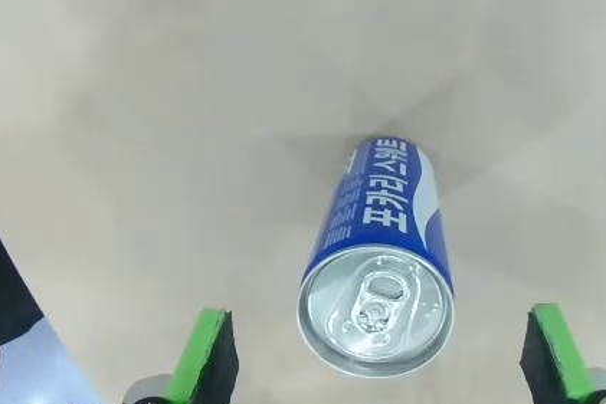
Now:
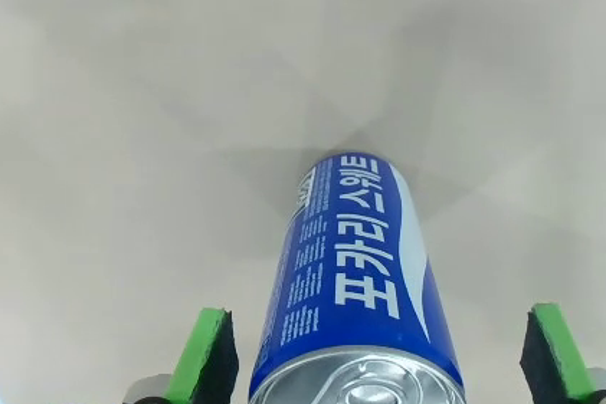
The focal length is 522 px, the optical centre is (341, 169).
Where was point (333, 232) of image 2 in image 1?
[365, 185]
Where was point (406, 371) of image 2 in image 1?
[408, 269]
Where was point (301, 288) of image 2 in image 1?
[340, 218]
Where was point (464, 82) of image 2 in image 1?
[478, 80]
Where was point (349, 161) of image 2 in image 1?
[383, 143]
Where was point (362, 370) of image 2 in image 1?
[376, 266]
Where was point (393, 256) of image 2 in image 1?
[408, 200]
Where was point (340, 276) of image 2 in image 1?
[368, 209]
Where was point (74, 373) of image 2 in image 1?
[139, 328]
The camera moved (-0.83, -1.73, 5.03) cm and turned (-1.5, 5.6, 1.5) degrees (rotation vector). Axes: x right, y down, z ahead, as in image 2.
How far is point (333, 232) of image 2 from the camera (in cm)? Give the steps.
Same point in image 1: (365, 185)
Lens distortion: small
Corrected for the turn = (365, 185) rotated by (1.5, -5.6, -1.5) degrees = (314, 171)
Shift in y = 171 - 232 = -61 px
Pixels from centre = 171 - 169 = 2 px
Depth = (focal length * move down - pixels from centre * move ahead) / shift = (522 * (-1.73) - 2 * 5.03) / (-61) = (-903.06 - 10.06) / (-61) = -913.12 / (-61) = 15.0 cm
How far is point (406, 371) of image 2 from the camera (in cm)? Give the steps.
Same point in image 1: (408, 269)
Lens distortion: too large to triangulate
Estimated depth: about 10.4 cm
